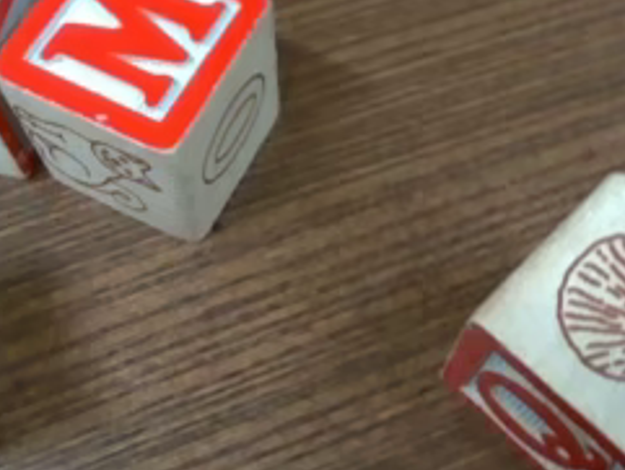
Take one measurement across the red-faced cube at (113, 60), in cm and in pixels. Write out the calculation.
Physical span ≈ 4.0 cm
Endpoints: (26, 17), (265, 137)
Apparent span = √((265 − 26)² + (137 − 17)²) = 267 px
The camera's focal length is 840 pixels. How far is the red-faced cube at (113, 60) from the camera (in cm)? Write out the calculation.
Depth = focal length × physical span / apparent span = 840 × 4.0 / 267 = 12.6 cm
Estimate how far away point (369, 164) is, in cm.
14.5
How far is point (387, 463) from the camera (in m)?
0.127
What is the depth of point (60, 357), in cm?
13.1
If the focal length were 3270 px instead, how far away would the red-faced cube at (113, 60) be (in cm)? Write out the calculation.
Depth = focal length × physical span / apparent span = 3270 × 4.0 / 267 = 49.0 cm
